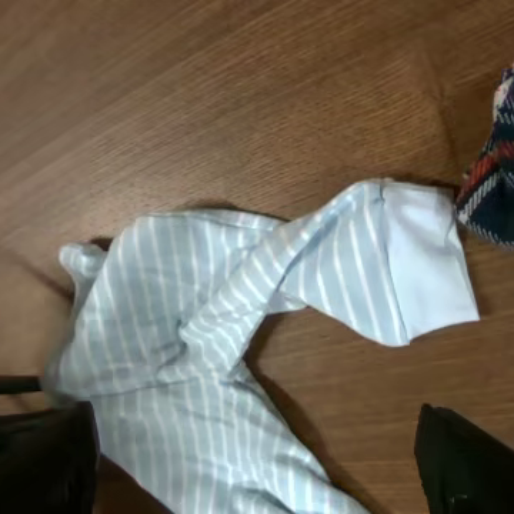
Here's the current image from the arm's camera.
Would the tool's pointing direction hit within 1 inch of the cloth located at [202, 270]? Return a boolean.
False
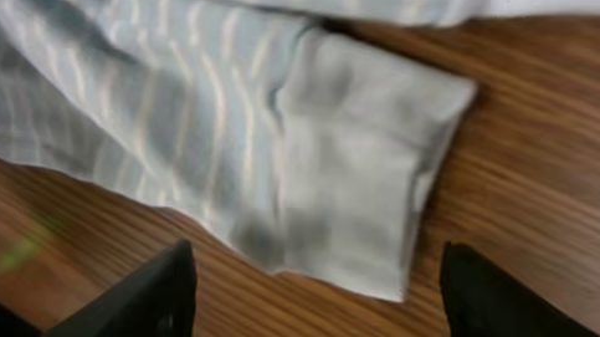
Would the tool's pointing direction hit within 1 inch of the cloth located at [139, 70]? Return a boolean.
False
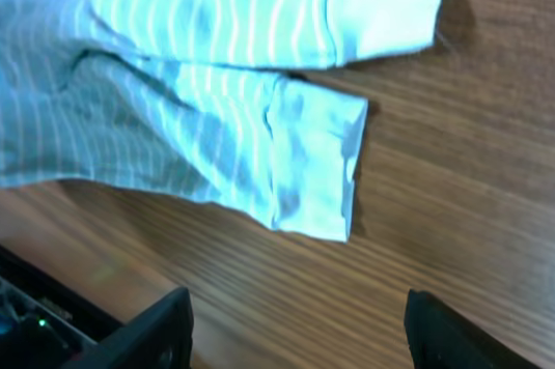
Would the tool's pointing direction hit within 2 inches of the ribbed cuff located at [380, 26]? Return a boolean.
False
